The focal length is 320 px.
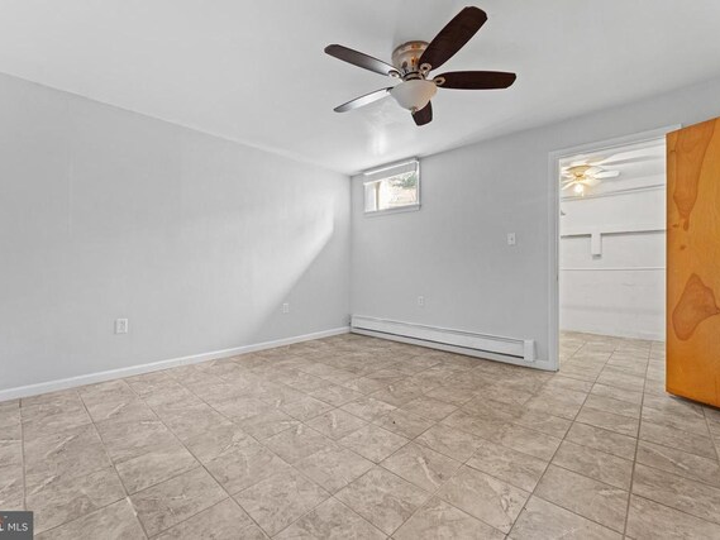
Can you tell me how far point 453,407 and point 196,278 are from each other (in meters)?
2.77

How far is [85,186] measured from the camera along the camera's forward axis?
8.75 feet

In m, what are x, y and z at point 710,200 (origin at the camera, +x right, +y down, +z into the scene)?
(2.47, -0.49, 2.36)

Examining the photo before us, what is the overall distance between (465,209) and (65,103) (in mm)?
3916

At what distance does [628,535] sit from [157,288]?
3.62 metres

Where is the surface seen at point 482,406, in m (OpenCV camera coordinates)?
(0.89, 1.00, 2.39)

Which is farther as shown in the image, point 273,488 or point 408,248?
point 408,248

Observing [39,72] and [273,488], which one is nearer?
[273,488]

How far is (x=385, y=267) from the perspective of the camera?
15.2 ft

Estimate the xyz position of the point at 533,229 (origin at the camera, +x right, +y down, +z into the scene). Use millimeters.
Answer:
(1738, -408, 3307)

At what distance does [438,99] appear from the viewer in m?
2.73

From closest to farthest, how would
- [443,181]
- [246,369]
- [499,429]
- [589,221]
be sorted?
[499,429] < [246,369] < [443,181] < [589,221]

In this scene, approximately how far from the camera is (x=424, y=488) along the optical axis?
1.49 m

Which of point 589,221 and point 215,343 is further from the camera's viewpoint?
point 589,221

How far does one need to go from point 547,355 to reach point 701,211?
5.34ft

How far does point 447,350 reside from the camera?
3938 mm

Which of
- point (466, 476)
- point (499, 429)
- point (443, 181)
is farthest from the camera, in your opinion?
point (443, 181)

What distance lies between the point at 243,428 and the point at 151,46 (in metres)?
2.53

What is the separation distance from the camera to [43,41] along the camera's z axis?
1993mm

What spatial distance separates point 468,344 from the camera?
374 cm

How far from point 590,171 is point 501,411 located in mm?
3785

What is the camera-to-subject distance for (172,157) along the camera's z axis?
3170mm

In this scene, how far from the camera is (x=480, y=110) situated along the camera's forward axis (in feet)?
9.62
